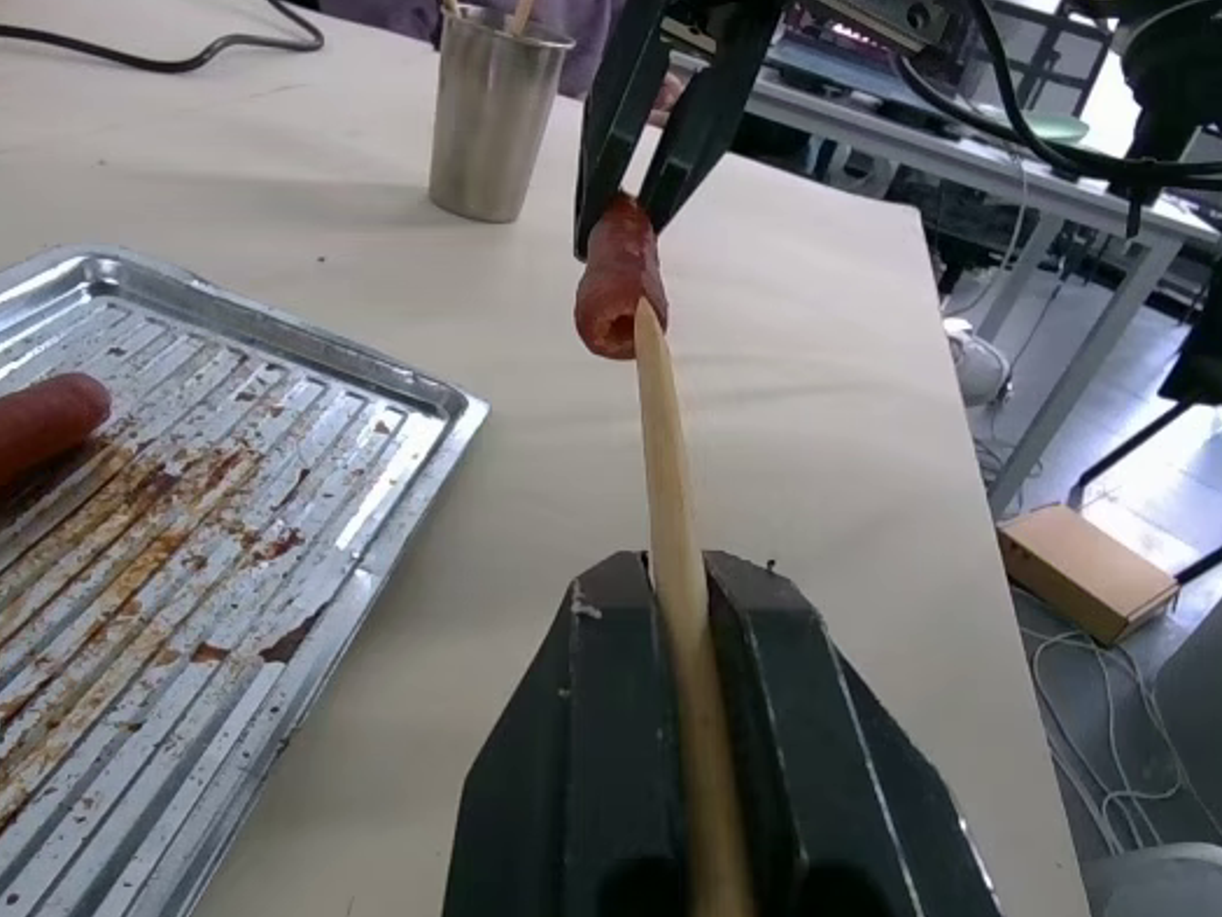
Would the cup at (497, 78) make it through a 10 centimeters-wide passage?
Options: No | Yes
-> Yes
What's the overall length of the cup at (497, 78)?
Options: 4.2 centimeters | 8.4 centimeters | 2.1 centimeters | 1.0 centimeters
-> 8.4 centimeters
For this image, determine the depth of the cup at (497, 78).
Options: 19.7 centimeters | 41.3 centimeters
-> 41.3 centimeters
